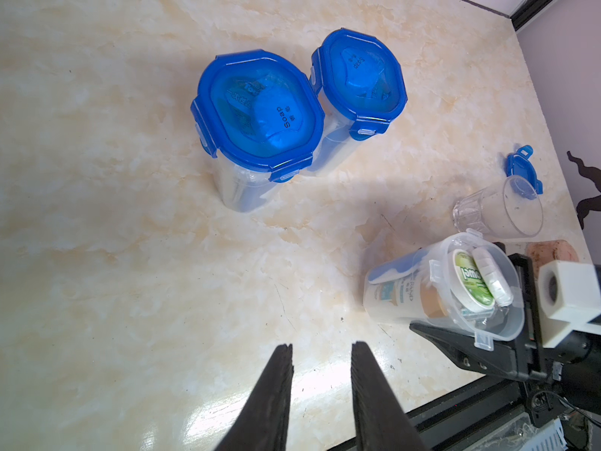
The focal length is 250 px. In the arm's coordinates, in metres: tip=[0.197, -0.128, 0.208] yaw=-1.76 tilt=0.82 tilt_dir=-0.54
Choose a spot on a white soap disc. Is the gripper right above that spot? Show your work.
White soap disc: at (488, 279)
Going straight down, the gripper lands at: (255, 318)
Offset right in the picture ≈ 0.160 m
Offset up in the picture ≈ 0.034 m
Picture right, in the arm's axes = (cos(yaw), sin(yaw)) = (cos(-1.76), sin(-1.76)) = (-0.188, -0.982)
Picture up, in the arm's axes = (-sin(yaw), cos(yaw)) = (0.982, -0.188)
Move = offset right · picture right + offset up · picture up = 0.160 · (-0.188, -0.982) + 0.034 · (0.982, -0.188) = (0.003, -0.164) m
Target = tip + move = (0.197, -0.128) + (0.003, -0.164) = (0.200, -0.292) m
Distance to move = √(0.003² + (-0.164)²) = 0.164 m
Lined up (within 0.02 m)? 0.164 ≥ 0.02, so no
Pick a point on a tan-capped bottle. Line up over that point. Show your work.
Tan-capped bottle: at (429, 299)
Going straight down, the gripper lands at: (255, 318)
Offset right in the picture ≈ 0.129 m
Offset up in the picture ≈ 0.020 m
Picture right, in the arm's axes = (cos(yaw), sin(yaw)) = (cos(-1.76), sin(-1.76)) = (-0.188, -0.982)
Picture up, in the arm's axes = (-sin(yaw), cos(yaw)) = (0.982, -0.188)
Move = offset right · picture right + offset up · picture up = 0.129 · (-0.188, -0.982) + 0.020 · (0.982, -0.188) = (-0.005, -0.130) m
Target = tip + move = (0.197, -0.128) + (-0.005, -0.130) = (0.192, -0.258) m
Distance to move = √((-0.005)² + (-0.130)²) = 0.130 m
Lined up to begin with (within 0.02 m)? 0.130 ≥ 0.02, so no
